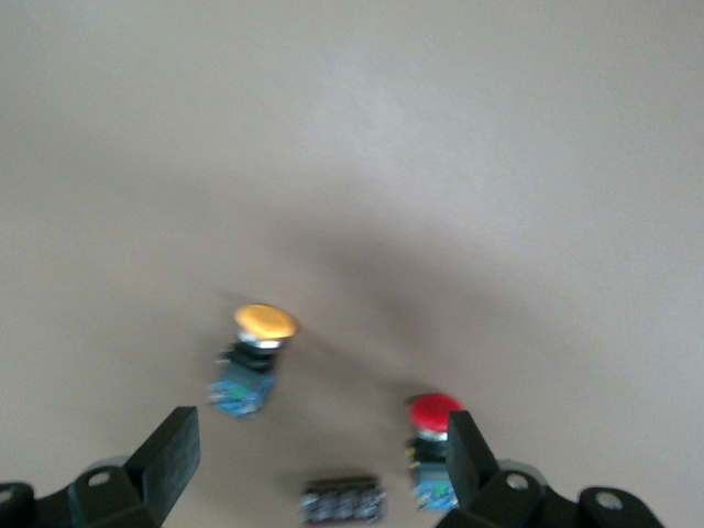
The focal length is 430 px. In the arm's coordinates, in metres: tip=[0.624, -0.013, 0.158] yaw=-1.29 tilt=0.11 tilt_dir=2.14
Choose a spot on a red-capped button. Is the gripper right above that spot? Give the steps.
Red-capped button: pixel (431, 409)
Spot straight below the gripper: (359, 314)
Gap right in the image ≈ 0.053 m
Gap up in the image ≈ -0.065 m
Image right, in the arm's axes = (cos(yaw), sin(yaw)) = (cos(-1.29), sin(-1.29)) = (0.277, -0.961)
Image up, in the arm's axes = (-sin(yaw), cos(yaw)) = (0.961, 0.277)
Move = gap right · image right + gap up · image up = 0.053 · (0.277, -0.961) + (-0.065) · (0.961, 0.277) = (-0.048, -0.069) m
Goal = tip + move = (0.624, -0.013) + (-0.048, -0.069) = (0.576, -0.082) m
Distance to move = √((-0.048)² + (-0.069)²) = 0.084 m
Lined up (within 0.02 m)? 0.084 ≥ 0.02, so no
